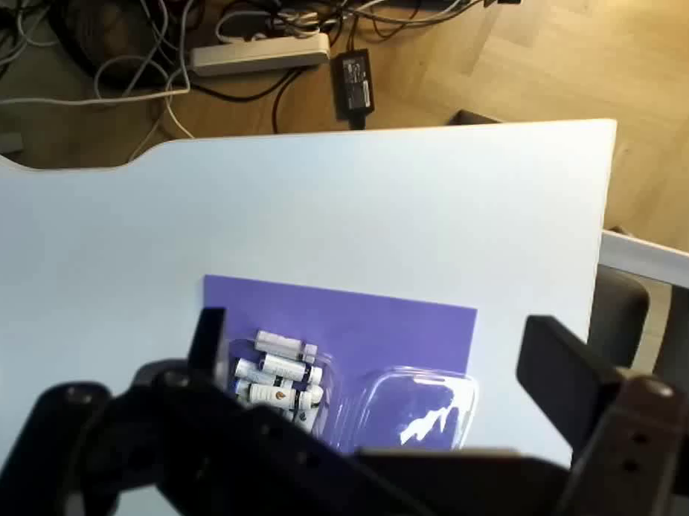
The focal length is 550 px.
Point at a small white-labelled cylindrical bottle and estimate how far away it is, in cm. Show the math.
Position in the image: (282, 366)
Edges: (260, 361), (322, 377)
Span in the image = sqrt((322 - 260)^2 + (377 - 361)^2) = 64 px
Physical span ≈ 7.9 cm
Depth = focal length * physical span / span in the image = 550 * 7.9 / 64 = 67.9 cm
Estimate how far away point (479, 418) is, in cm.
67.1
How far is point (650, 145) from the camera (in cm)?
139.5
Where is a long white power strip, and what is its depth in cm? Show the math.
Position in the image: (282, 53)
Edges: (190, 63), (329, 47)
Span in the image = sqrt((329 - 190)^2 + (63 - 47)^2) = 140 px
Physical span ≈ 35.1 cm
Depth = focal length * physical span / span in the image = 550 * 35.1 / 140 = 137.9 cm
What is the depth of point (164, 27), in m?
1.375
